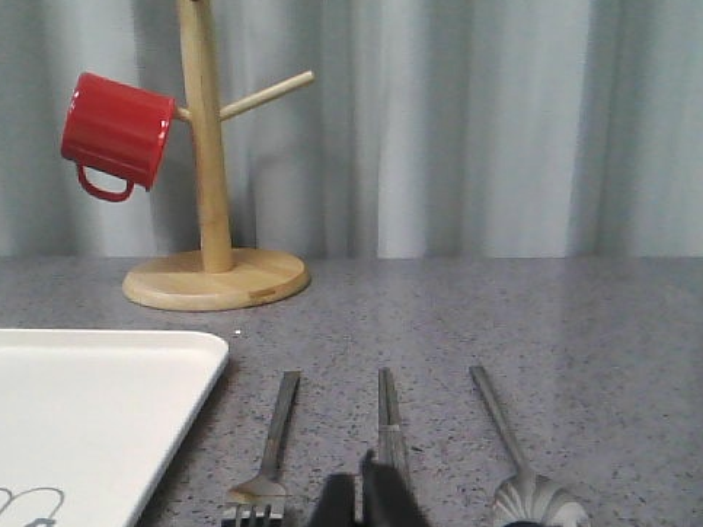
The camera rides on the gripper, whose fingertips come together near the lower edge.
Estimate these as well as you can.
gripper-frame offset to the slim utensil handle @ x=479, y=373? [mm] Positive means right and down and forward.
+70, +101, +284

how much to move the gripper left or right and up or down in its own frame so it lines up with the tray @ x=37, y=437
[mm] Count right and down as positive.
-158, +103

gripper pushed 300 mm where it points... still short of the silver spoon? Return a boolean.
False

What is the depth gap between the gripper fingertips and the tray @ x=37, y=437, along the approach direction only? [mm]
212

